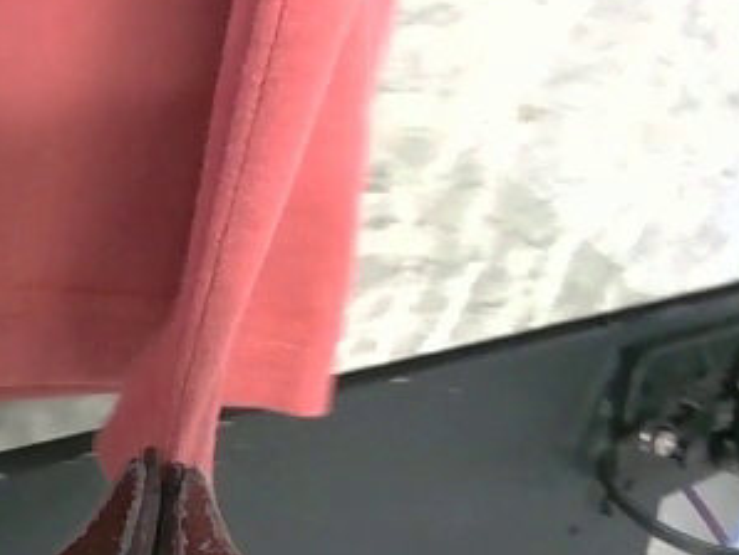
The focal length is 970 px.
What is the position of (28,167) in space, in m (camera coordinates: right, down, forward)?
(-0.067, -0.022, 0.185)

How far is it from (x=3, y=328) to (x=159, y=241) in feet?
0.12

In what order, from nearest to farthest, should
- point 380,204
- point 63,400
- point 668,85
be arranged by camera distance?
point 63,400 < point 380,204 < point 668,85

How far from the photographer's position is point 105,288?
0.643 ft

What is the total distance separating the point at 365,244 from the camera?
27.3cm

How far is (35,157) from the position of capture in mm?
186

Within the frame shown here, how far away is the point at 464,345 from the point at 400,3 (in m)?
0.11

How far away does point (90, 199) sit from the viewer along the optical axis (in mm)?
193

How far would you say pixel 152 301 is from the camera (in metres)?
0.20

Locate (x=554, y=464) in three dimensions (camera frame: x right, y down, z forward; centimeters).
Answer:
(6.7, 6.9, 36.7)

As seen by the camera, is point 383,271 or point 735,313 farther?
point 735,313

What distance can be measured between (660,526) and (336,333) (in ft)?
0.68

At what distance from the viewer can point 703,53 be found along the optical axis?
37.2 cm

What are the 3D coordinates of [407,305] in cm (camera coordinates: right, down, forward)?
(1.0, 0.9, 29.1)

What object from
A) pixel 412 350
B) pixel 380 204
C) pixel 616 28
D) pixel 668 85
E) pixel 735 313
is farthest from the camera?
pixel 735 313

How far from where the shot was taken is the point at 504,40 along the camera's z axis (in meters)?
0.29

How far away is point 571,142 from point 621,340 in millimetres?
88

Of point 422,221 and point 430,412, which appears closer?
point 422,221

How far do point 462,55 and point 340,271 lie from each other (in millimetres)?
79

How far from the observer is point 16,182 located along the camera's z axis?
0.18m

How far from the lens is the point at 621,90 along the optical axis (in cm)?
34.1

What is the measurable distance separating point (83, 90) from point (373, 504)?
164 millimetres

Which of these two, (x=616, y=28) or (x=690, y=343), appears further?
(x=690, y=343)
